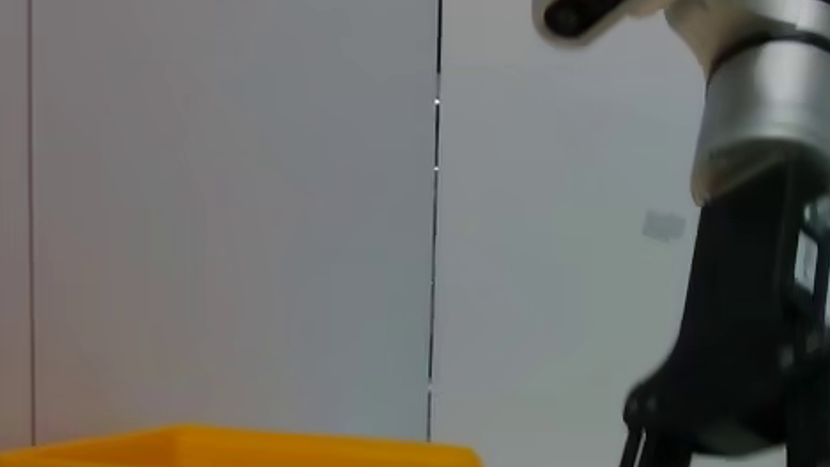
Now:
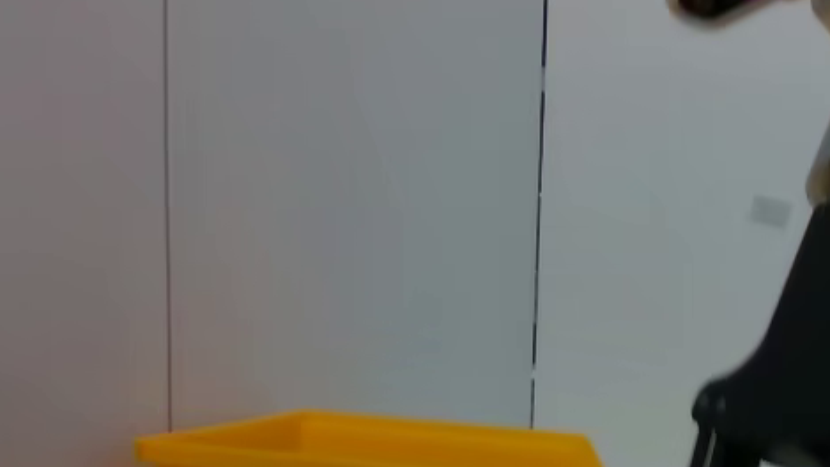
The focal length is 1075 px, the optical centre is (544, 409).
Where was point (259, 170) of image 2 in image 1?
[132, 175]
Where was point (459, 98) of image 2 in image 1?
[348, 106]
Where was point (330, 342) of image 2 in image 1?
[210, 353]
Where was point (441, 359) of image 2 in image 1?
[331, 372]
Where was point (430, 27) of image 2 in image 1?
[318, 34]
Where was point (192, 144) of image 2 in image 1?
[57, 146]
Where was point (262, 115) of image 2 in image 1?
[136, 119]
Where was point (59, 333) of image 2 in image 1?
out of view
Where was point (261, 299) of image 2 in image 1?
[134, 309]
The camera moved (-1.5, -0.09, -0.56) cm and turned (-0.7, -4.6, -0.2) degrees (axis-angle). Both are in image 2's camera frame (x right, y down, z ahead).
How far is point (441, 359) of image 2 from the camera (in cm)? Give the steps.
In image 1: (331, 372)
Lens distortion: small
With the camera's turn undone = (331, 372) rotated by (0.7, 4.6, 0.2) degrees = (420, 359)
Parallax in x = 420 - 441 = -21 px
Pixels from centre = 420 - 544 = -124 px
Depth = (focal length * move right - pixels from centre * move ahead) / parallax = (1075 * (-1.5) - (-124) * (-0.56)) / (-21) = (-1612.5 - 69.44) / (-21) = -1681.94 / (-21) = 80.1 cm
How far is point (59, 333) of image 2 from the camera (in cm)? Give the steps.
In image 1: out of view, so can't triangulate
Depth: about 51.4 cm
